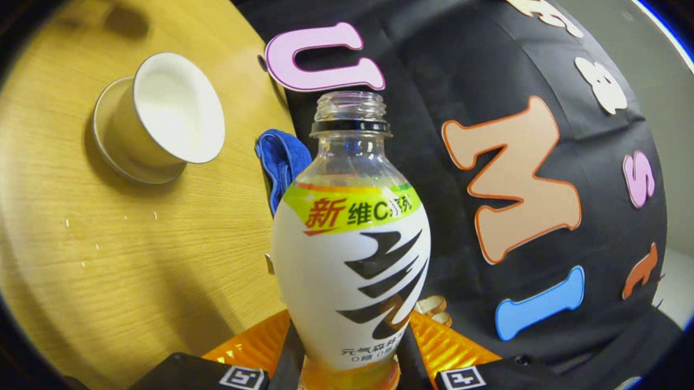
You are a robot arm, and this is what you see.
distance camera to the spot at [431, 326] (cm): 10.6
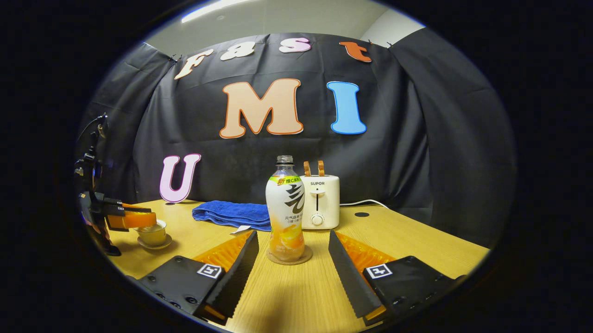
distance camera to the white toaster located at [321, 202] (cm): 40.6
